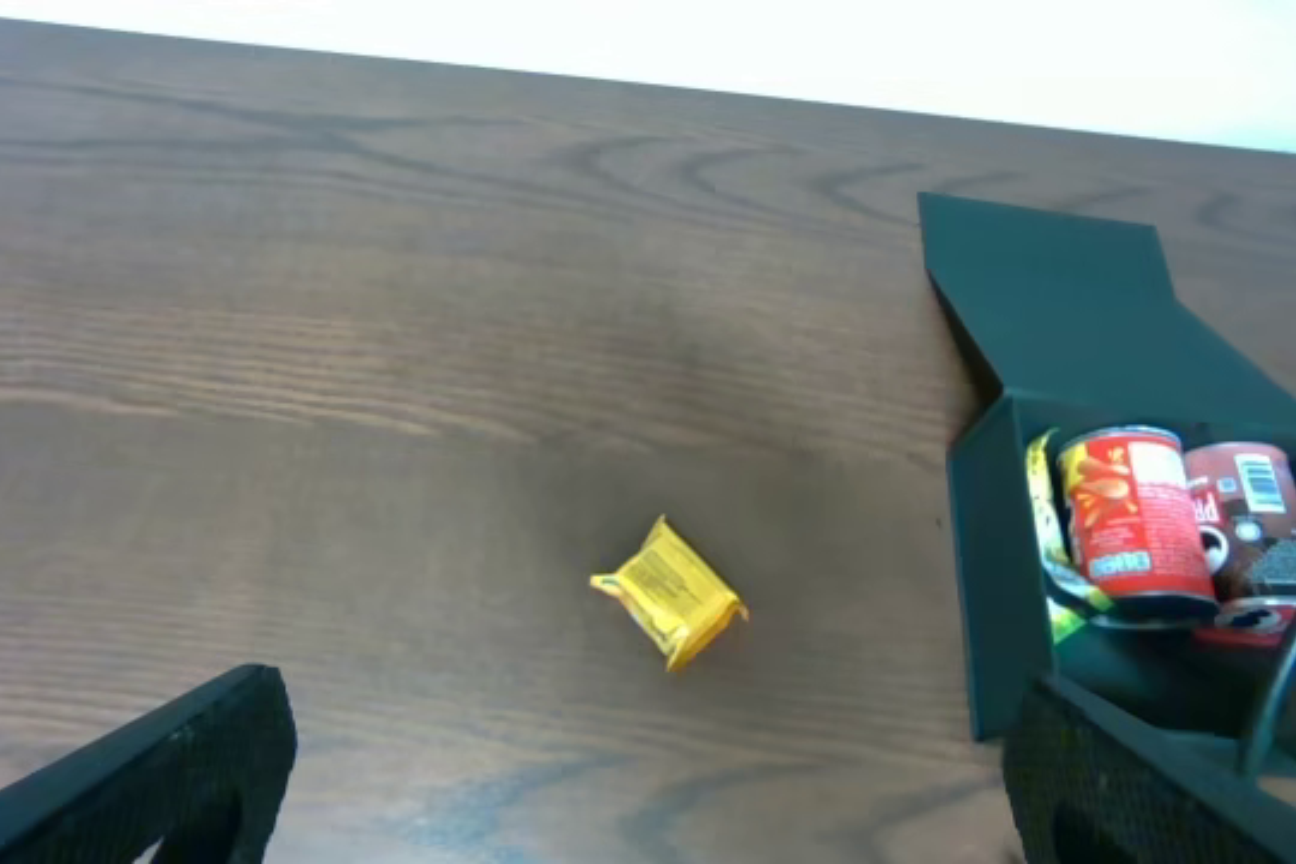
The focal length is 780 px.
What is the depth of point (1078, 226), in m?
0.623
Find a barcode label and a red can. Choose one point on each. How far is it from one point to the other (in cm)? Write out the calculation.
Barcode label: at (1254, 466), depth: about 44.8 cm
Red can: at (1136, 541), depth: about 42.2 cm
Gap across the image: about 9.4 cm
Depth gap = 44.8 - 42.2 = 2.6 cm
Straight-line distance = sqrt(gap across the image^2 + depth gap^2) = sqrt(9.4^2 + 2.6^2) = 9.8 cm
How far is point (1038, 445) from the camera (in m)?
0.462
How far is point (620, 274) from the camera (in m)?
0.561
